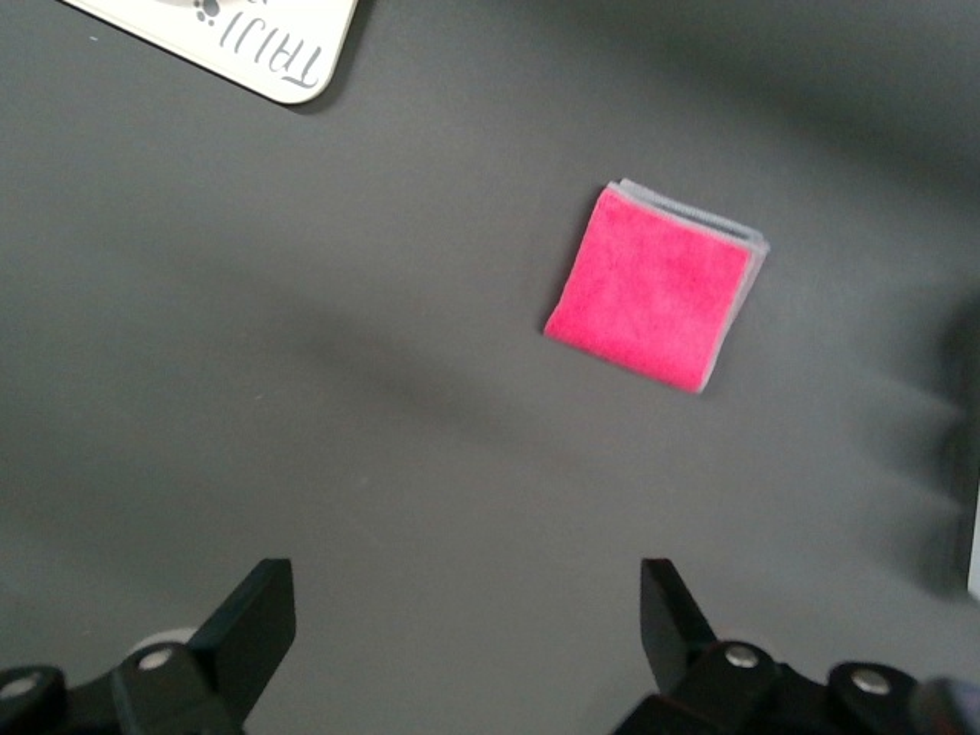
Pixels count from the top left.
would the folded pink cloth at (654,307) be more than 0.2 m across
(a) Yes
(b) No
(b)
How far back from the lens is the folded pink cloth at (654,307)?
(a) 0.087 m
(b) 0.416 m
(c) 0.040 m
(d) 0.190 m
(b)
